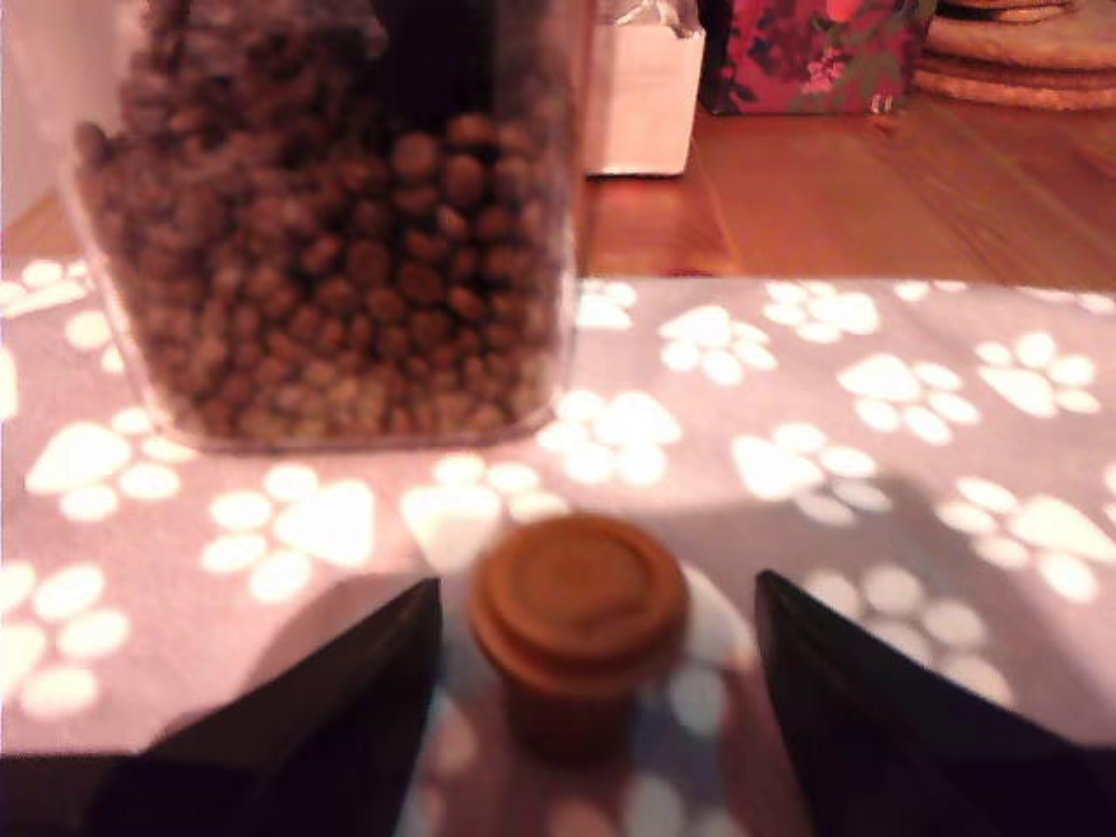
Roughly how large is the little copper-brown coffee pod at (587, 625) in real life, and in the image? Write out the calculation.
Actual size ≈ 3.3 cm
Opposite edges: (546, 522), (627, 727)
Apparent size = sqrt((627 - 546)^2 + (727 - 522)^2) = 220 px
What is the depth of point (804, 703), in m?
0.10
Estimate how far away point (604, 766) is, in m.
0.12
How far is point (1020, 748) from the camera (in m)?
0.07
